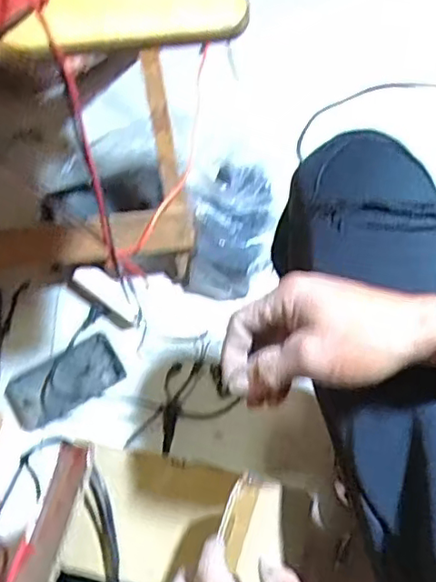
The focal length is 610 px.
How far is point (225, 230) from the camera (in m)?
0.842
